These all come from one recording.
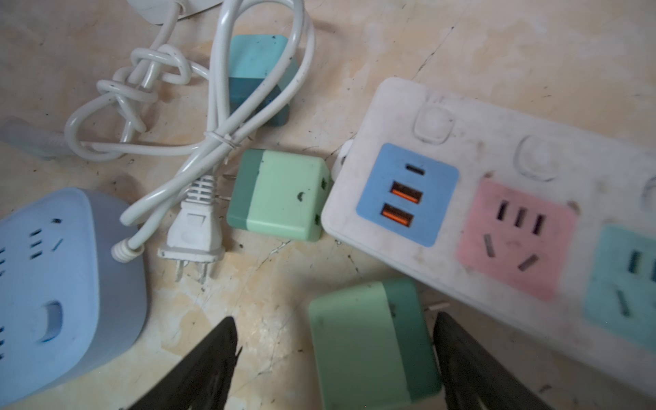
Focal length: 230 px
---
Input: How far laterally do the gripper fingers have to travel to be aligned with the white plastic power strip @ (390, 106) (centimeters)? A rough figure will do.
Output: 3 to the right
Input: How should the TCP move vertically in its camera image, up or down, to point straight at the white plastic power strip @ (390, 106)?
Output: up
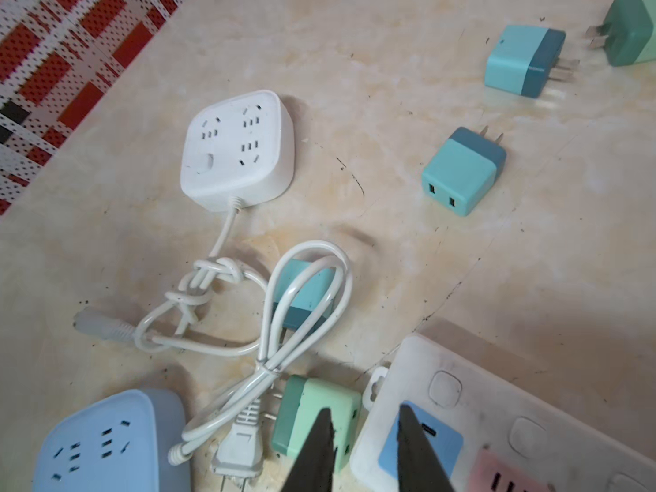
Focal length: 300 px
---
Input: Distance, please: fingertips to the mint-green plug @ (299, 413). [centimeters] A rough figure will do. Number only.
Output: 9
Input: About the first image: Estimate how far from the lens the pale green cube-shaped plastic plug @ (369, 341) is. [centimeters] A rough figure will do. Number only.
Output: 9
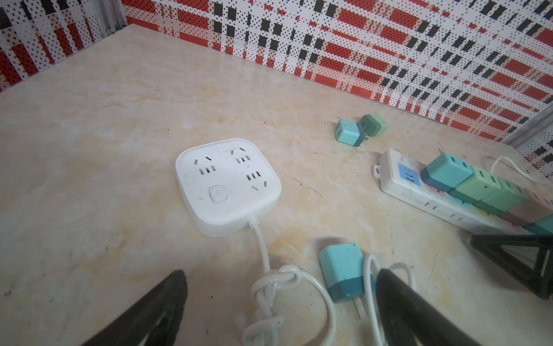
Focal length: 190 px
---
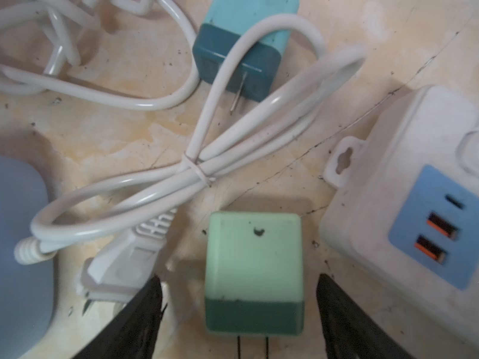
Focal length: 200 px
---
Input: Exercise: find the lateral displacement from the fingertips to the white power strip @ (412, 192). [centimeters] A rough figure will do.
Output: 7 to the right
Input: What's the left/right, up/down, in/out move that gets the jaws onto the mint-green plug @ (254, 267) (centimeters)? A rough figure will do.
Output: 1 to the right, 2 up, 0 back
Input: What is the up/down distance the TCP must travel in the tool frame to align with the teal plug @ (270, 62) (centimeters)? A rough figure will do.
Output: 9 up
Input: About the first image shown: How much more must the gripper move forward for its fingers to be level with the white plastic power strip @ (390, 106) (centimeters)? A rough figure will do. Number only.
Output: 5
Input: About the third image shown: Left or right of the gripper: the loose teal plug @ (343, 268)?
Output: right
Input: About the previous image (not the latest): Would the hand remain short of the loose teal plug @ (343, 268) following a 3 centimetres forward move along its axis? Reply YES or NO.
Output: YES
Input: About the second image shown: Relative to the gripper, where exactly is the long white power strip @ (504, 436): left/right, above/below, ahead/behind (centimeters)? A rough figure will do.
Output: 7 to the right, 5 down, 3 forward
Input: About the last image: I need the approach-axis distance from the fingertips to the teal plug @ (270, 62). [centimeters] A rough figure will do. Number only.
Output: 4
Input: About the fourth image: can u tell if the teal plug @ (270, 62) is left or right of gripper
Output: right
